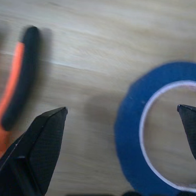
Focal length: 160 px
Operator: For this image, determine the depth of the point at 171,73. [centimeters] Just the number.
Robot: 13
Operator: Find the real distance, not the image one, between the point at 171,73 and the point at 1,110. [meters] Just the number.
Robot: 0.13
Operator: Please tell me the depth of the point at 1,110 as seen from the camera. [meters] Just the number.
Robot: 0.11
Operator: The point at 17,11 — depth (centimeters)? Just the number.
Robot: 14
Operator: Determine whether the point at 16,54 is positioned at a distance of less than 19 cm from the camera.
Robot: yep
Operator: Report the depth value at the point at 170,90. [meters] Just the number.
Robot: 0.13
